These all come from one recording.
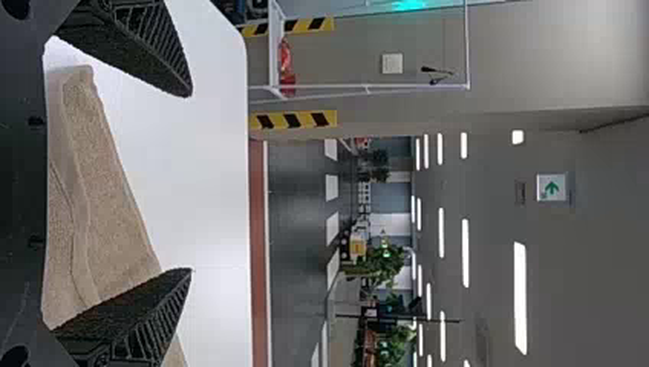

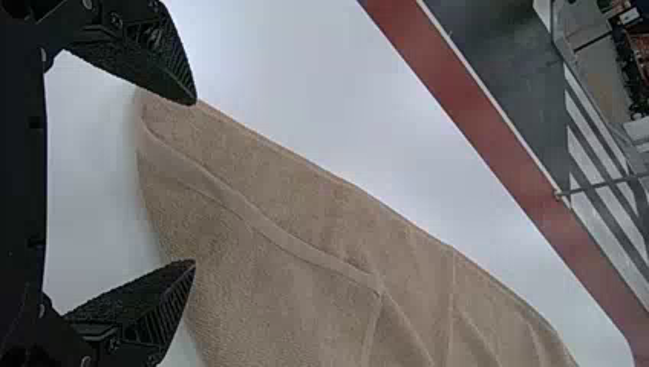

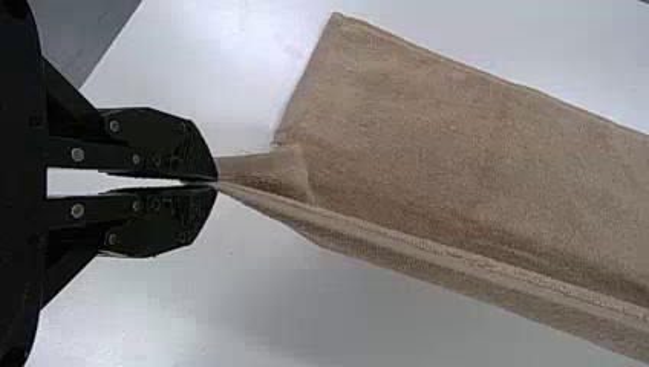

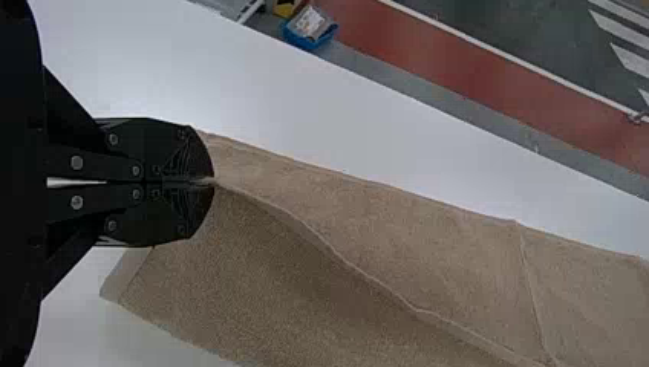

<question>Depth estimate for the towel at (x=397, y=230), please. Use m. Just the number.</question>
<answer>0.35</answer>
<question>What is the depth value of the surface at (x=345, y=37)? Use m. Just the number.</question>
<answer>2.17</answer>
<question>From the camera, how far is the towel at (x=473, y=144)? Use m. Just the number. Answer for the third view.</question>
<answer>0.32</answer>
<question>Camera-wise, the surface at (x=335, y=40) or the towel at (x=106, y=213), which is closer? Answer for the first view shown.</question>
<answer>towel at (x=106, y=213)</answer>
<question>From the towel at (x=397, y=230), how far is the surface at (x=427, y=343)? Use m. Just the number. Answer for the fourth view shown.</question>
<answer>0.11</answer>
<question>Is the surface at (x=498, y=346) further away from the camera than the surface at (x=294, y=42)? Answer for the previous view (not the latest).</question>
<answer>no</answer>
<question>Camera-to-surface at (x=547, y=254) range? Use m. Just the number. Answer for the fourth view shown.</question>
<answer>0.40</answer>
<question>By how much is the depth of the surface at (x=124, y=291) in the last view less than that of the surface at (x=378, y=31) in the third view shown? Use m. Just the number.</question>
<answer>0.11</answer>
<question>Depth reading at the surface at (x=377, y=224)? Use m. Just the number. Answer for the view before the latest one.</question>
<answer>0.29</answer>
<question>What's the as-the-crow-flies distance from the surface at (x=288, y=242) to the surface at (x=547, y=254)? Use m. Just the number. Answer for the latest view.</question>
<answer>0.32</answer>
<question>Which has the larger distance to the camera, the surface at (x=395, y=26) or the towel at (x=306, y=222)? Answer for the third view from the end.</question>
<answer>surface at (x=395, y=26)</answer>
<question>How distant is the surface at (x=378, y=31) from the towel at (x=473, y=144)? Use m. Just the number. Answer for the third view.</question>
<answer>0.16</answer>
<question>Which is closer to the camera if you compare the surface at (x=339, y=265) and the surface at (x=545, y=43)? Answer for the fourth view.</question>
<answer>surface at (x=339, y=265)</answer>
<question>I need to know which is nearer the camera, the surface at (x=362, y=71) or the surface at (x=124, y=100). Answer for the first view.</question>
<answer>surface at (x=124, y=100)</answer>
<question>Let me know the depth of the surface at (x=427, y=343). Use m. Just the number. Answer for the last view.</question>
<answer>0.29</answer>
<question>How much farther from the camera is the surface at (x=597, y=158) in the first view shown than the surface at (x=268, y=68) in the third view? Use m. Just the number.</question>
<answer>2.20</answer>
